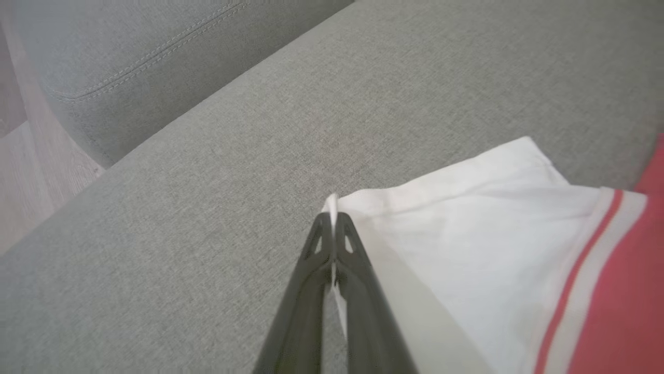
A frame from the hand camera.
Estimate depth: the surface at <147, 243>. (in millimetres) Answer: 145 mm
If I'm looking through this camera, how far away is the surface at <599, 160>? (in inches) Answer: 5.1 in
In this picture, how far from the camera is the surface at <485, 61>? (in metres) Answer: 0.165 m
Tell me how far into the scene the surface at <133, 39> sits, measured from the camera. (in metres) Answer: 0.264 m
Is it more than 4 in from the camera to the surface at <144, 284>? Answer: Yes
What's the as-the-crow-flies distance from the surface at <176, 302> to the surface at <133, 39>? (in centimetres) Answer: 28.5 cm
